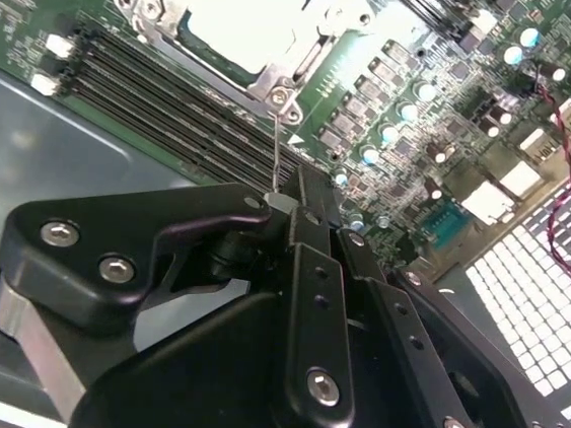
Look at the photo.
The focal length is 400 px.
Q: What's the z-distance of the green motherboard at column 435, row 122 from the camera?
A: About 21.4 cm from the camera.
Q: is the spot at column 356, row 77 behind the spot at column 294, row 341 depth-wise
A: Yes
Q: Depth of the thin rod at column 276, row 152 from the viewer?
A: I'd estimate 21.7 cm.
